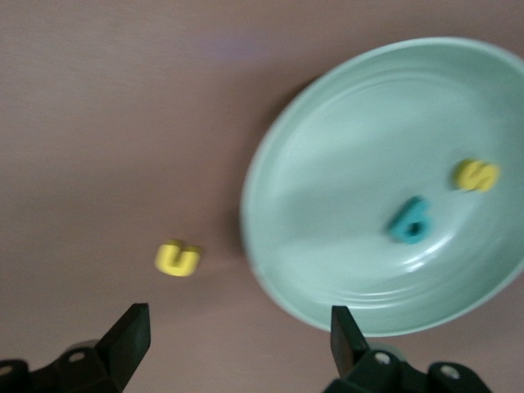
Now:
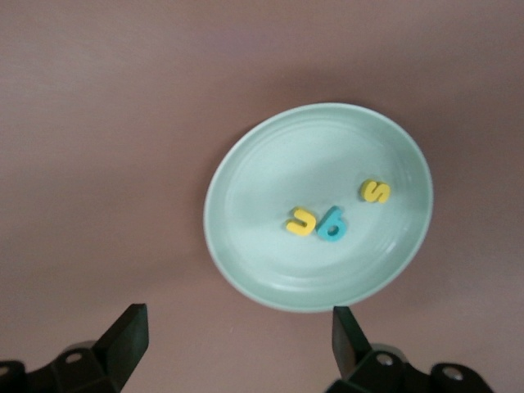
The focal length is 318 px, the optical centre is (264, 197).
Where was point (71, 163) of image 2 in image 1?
[60, 137]
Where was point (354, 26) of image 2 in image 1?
out of view
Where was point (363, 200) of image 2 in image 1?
[457, 187]
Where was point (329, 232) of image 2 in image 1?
[407, 232]
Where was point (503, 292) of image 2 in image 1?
out of view
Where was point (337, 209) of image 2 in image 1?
[420, 200]
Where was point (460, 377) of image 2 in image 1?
on the gripper
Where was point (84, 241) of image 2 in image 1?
[80, 243]
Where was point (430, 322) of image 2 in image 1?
out of view
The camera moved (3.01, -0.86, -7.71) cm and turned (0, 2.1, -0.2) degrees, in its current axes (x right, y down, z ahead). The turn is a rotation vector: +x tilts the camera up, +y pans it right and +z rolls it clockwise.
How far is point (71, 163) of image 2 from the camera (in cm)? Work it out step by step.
In image 1: (60, 137)
Lens distortion: small
Corrected for the turn = (60, 137) rotated by (0, -2.1, 0.2) degrees = (43, 135)
Shift in x = 43 - 71 = -28 px
Pixels from centre = 43 - 264 = -221 px
Depth = (focal length * move right - pixels from centre * move ahead) / shift = (318 * 3.01 - (-221) * (-7.71)) / (-28) = (957.18 - 1703.91) / (-28) = -746.73 / (-28) = 26.7 cm
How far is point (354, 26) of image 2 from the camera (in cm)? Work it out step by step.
In image 1: out of view, so can't triangulate
Estimated depth: about 24.0 cm
